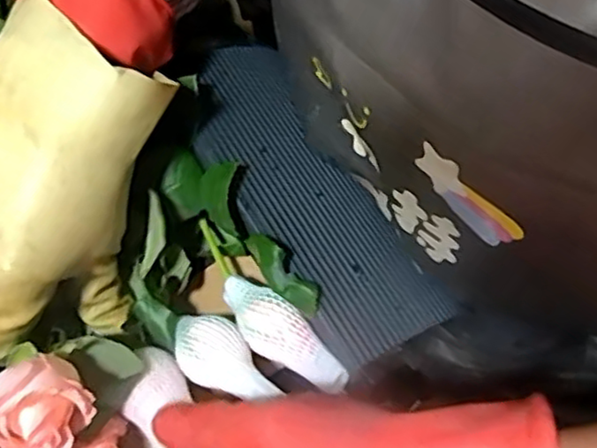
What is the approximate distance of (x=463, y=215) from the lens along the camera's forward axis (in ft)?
0.779

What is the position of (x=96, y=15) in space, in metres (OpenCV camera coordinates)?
(-0.089, -0.094, 0.307)

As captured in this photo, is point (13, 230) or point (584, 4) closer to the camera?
point (584, 4)

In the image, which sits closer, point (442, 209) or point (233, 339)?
point (442, 209)

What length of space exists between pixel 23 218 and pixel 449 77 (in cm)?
20.2

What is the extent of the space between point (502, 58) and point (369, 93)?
0.076 meters

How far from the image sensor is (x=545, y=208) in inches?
8.12

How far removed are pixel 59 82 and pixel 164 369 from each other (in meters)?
0.141

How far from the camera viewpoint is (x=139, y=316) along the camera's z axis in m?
0.348

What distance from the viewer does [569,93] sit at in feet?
0.544

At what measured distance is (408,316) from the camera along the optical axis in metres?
0.312

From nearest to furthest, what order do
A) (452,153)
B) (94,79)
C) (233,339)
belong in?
1. (452,153)
2. (94,79)
3. (233,339)

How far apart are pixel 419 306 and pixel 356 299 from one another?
0.032 metres

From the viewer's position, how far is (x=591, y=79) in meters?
0.158

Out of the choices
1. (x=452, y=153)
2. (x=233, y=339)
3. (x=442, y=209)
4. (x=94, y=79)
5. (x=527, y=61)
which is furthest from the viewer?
(x=233, y=339)

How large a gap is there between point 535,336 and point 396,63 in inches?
7.59

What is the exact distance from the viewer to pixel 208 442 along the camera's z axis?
28.1cm

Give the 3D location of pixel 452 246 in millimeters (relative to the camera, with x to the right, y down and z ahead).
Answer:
(65, 10, 262)

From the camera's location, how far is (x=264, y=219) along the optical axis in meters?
0.339

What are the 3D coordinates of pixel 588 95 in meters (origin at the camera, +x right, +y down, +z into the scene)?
(0.078, -0.035, 0.162)

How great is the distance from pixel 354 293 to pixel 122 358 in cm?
11.8

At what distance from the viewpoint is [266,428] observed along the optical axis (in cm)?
27.0

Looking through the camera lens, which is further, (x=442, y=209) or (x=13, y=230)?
(x=13, y=230)
